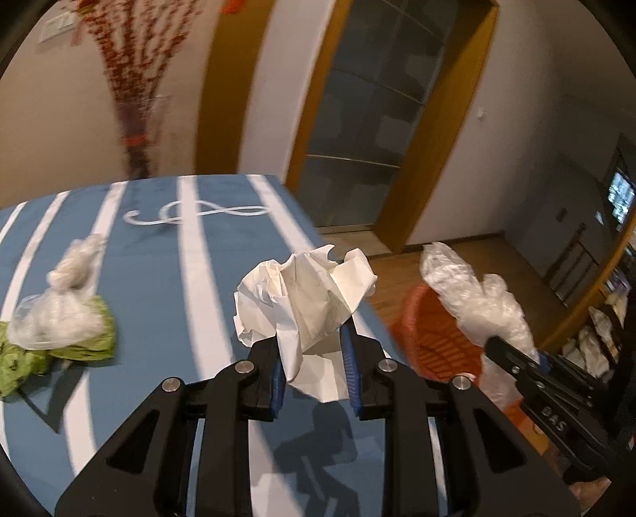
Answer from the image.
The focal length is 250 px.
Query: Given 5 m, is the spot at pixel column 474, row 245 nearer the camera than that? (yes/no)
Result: Yes.
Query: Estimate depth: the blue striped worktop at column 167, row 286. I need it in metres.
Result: It's about 0.201 m away.
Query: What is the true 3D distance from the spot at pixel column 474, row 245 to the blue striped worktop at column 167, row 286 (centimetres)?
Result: 295.9 cm
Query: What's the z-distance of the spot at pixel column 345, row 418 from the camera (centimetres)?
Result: Roughly 15.7 cm from the viewpoint.
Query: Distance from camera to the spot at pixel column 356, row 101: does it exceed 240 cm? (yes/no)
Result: No.
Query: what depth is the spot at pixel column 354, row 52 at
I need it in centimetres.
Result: Approximately 88.5 cm.
